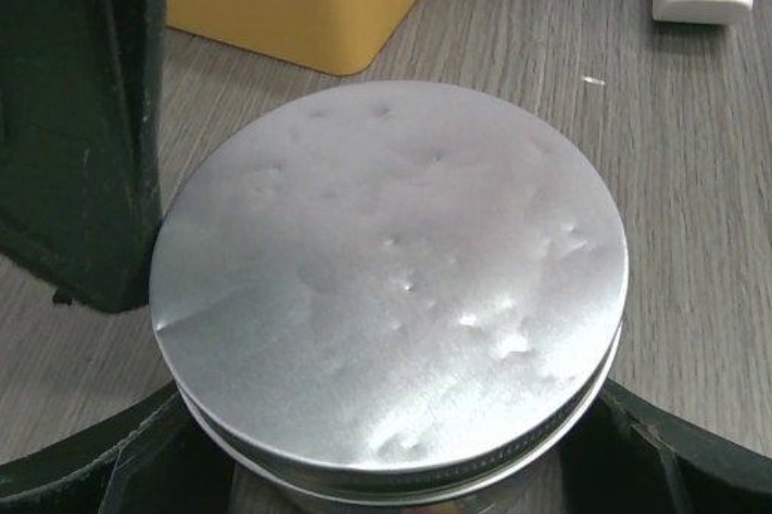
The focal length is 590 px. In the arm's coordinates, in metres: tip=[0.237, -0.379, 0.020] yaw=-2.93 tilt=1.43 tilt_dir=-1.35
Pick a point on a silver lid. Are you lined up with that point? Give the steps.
Silver lid: at (389, 279)
Where the gripper would land if lowered vertically: (402, 372)
Error right in the image ≈ 0.003 m
Error up in the image ≈ -0.010 m (measured parallel to the ground, though from here the point appears above the landing spot)
Image right, in the arm's axes = (cos(yaw), sin(yaw)) = (cos(-2.93), sin(-2.93)) = (-0.978, -0.210)
Image up, in the arm's axes = (-sin(yaw), cos(yaw)) = (0.210, -0.978)
Move = error right * image right + error up * image up = 0.003 * (-0.978, -0.210) + (-0.010) * (0.210, -0.978) = (-0.005, 0.009) m
Goal = tip + move = (0.237, -0.379) + (-0.005, 0.009) = (0.232, -0.370) m
Distance to move = sqrt((-0.005)^2 + 0.009^2) = 0.010 m
Lined up (within 0.02 m)? 0.010 < 0.02, so yes
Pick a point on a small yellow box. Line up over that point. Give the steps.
Small yellow box: at (313, 3)
Where the gripper would land if lowered vertically: (402, 372)
Error right in the image ≈ -0.028 m
Error up in the image ≈ 0.125 m
Image right, in the arm's axes = (cos(yaw), sin(yaw)) = (cos(-2.93), sin(-2.93)) = (-0.978, -0.210)
Image up, in the arm's axes = (-sin(yaw), cos(yaw)) = (0.210, -0.978)
Move = error right * image right + error up * image up = -0.028 * (-0.978, -0.210) + 0.125 * (0.210, -0.978) = (0.054, -0.116) m
Goal = tip + move = (0.237, -0.379) + (0.054, -0.116) = (0.291, -0.495) m
Distance to move = sqrt(0.054^2 + (-0.116)^2) = 0.128 m
Lined up before the move (within 0.02 m)? 0.128 >= 0.02, so no
